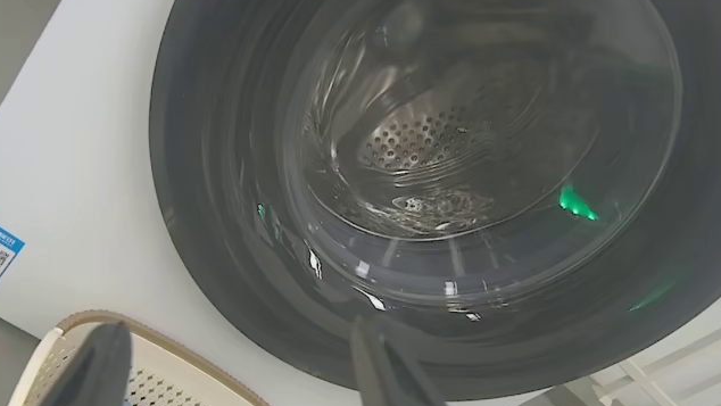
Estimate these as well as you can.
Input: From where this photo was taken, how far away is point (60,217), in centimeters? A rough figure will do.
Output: Approximately 46 cm.
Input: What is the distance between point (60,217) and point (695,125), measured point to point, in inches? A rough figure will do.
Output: Approximately 20 in.
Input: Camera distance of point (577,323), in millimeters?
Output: Approximately 535 mm.
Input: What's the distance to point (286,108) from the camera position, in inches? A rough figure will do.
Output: Approximately 17 in.
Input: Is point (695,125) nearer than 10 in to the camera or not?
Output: No.
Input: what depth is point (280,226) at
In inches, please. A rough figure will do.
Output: Approximately 19 in.
